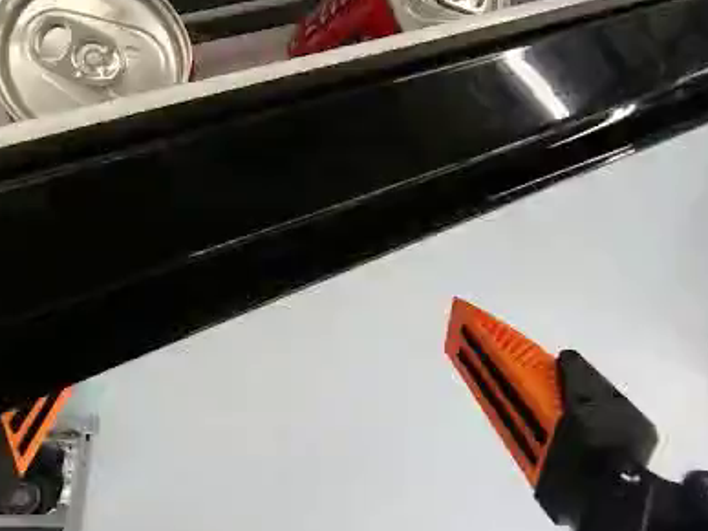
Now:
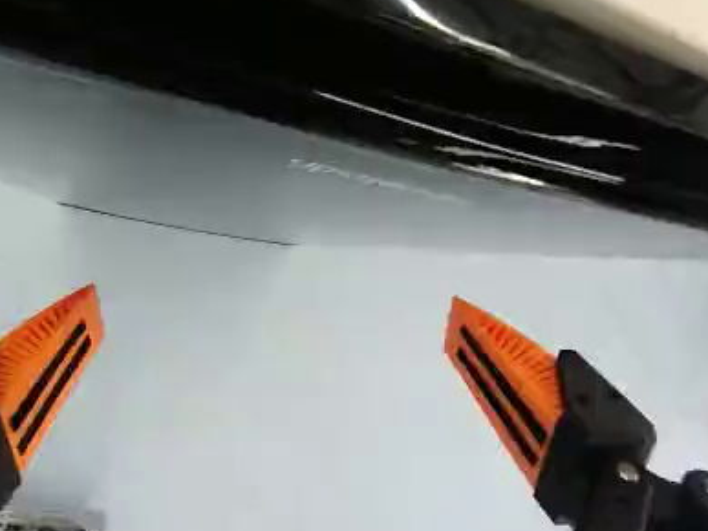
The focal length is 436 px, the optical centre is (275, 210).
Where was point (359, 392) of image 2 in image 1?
[344, 304]
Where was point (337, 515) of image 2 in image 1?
[324, 417]
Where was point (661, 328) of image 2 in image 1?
[644, 242]
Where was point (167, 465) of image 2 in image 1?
[157, 374]
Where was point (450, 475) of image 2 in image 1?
[433, 380]
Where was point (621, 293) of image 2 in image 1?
[606, 208]
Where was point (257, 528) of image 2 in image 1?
[247, 429]
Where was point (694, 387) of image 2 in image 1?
[673, 298]
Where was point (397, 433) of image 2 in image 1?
[382, 341]
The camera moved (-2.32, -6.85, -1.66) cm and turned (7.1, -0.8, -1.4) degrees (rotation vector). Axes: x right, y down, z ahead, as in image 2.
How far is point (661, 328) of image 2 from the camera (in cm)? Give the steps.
Same point in image 1: (644, 242)
Lens distortion: too large to triangulate
Depth by eye: about 124.0 cm
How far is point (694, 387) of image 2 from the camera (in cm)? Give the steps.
Same point in image 1: (673, 298)
Lens distortion: too large to triangulate
Depth by eye: about 126.9 cm
